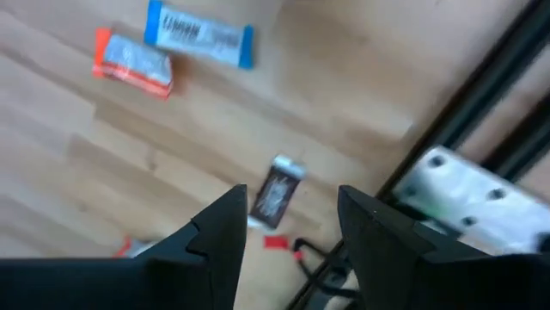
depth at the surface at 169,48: 22.7 centimeters.
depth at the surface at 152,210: 31.3 centimeters.
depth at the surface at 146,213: 31.6 centimeters.
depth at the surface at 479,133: 22.1 centimeters.
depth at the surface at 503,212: 21.9 centimeters.
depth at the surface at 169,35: 22.3 centimeters.
